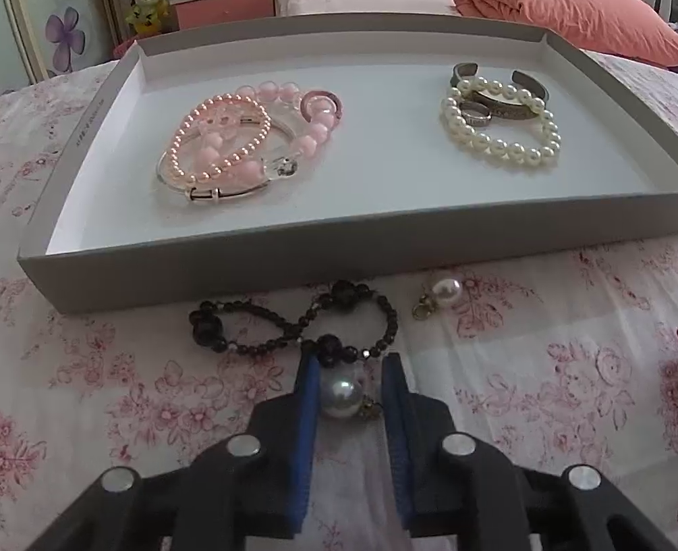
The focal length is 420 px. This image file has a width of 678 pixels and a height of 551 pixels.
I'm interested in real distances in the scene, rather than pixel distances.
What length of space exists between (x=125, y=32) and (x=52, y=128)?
202.3 centimetres

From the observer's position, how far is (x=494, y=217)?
0.435 feet

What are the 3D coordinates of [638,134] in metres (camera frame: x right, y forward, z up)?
(0.192, 0.204, 0.090)

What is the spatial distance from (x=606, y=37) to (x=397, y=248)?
1219mm

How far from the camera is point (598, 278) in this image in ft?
0.503

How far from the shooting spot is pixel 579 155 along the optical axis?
8.07 inches

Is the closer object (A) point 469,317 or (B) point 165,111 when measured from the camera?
(A) point 469,317

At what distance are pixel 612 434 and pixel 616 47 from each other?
1255 mm

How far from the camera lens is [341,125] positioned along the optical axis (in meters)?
0.213

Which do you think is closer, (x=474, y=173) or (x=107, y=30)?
(x=474, y=173)

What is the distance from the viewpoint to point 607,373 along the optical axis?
12.7 cm

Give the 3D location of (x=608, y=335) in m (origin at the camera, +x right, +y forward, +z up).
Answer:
(0.105, 0.136, -0.024)

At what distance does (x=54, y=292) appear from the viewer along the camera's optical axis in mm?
128

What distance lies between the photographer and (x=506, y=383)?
0.127 metres

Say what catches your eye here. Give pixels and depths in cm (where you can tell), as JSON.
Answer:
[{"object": "black bead bracelet", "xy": [291, 322]}, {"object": "large pearl earring", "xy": [343, 393], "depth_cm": 12.0}, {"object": "white pearl bracelet", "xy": [500, 137]}, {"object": "pink nightstand", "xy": [224, 5], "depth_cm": 146.0}, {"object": "orange duvet", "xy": [575, 11], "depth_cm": 83.3}, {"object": "small pearl charm", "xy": [443, 291], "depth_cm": 14.1}]

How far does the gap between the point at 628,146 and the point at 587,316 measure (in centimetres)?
15.2

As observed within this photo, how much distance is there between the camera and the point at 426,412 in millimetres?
87

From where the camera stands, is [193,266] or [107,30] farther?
[107,30]
